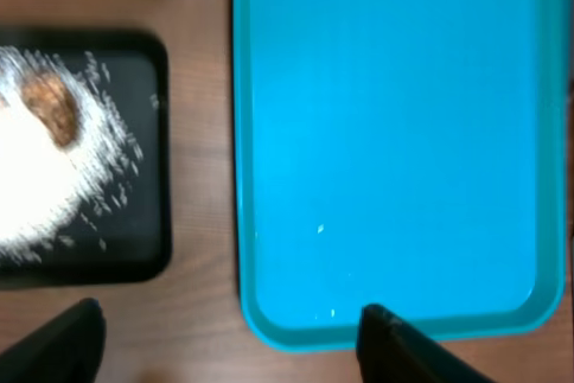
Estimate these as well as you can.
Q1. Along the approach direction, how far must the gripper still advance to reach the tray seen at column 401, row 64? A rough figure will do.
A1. 29 cm.

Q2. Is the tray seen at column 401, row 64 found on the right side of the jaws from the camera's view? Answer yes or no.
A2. Yes.

